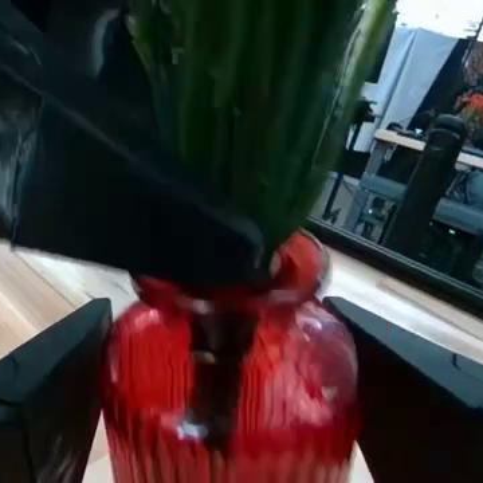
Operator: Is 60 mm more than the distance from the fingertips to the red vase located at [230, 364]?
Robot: yes
